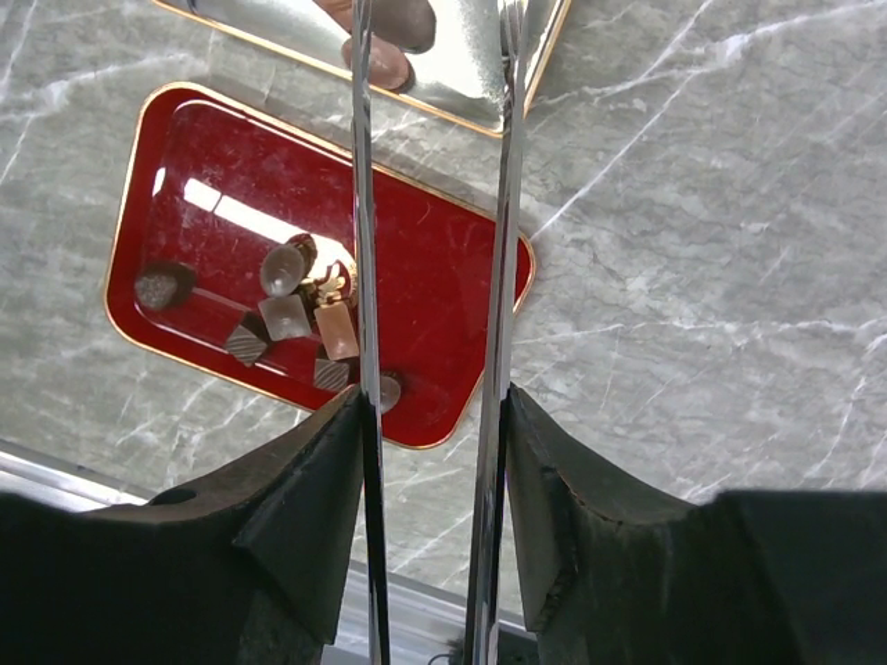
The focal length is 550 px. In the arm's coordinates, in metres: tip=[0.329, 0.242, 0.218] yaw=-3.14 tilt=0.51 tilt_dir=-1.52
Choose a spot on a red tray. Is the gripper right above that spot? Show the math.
Red tray: at (275, 180)
Where the gripper would land: (457, 243)
Gap right in the image: about -0.110 m
Gap up in the image: about 0.038 m
Image right, in the arm's axes = (cos(yaw), sin(yaw)) = (cos(-3.14), sin(-3.14)) = (-1.000, -0.002)
Image up, in the arm's axes = (-sin(yaw), cos(yaw)) = (0.002, -1.000)
Move = gap right * image right + gap up * image up = -0.110 * (-1.000, -0.002) + 0.038 * (0.002, -1.000) = (0.110, -0.038) m
Target = tip + move = (0.329, 0.242) + (0.110, -0.038) = (0.439, 0.204) m
Distance to move = sqrt(0.110^2 + (-0.038)^2) = 0.116 m
Lined up (within 0.02 m)? 0.116 >= 0.02, so no
